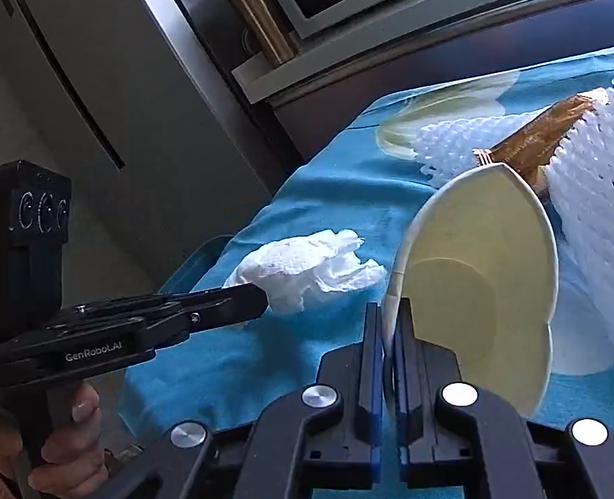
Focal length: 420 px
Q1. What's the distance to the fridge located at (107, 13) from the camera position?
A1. 72.7 centimeters.

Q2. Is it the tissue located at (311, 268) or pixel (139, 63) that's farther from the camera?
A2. Pixel (139, 63).

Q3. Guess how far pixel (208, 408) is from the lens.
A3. 25.5 centimeters.

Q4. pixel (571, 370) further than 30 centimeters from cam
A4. No.

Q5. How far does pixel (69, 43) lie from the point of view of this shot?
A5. 84.9 centimeters.

